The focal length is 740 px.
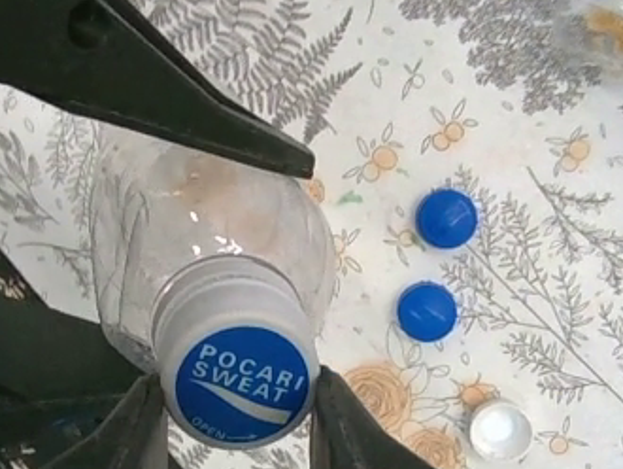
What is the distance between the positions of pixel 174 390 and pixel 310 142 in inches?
10.88

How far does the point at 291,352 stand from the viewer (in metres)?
0.13

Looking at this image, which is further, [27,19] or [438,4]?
[438,4]

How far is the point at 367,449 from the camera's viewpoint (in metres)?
0.10

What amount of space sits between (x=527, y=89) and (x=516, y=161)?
35mm

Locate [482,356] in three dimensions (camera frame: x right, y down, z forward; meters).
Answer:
(0.088, 0.064, 0.389)

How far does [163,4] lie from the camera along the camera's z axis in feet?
1.32

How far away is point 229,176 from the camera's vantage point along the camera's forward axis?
0.556 feet

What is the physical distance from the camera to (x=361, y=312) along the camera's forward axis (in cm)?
39.5

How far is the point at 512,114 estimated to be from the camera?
0.38 meters

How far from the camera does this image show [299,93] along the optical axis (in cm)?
39.6

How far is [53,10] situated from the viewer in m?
0.11

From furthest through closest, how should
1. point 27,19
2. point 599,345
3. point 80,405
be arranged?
point 599,345 > point 80,405 > point 27,19

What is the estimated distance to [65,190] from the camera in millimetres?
412

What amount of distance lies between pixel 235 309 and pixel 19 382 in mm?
57

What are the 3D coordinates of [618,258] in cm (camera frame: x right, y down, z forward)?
(15.1, 1.2, 38.0)

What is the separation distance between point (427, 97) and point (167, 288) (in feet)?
0.86

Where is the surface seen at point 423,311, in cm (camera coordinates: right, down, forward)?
(5.6, 3.9, 38.1)

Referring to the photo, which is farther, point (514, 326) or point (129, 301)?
point (514, 326)

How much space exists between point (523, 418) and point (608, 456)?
4.7cm

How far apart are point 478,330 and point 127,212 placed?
0.26 meters

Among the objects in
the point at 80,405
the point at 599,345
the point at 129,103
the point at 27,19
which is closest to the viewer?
the point at 27,19

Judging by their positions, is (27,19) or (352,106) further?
(352,106)
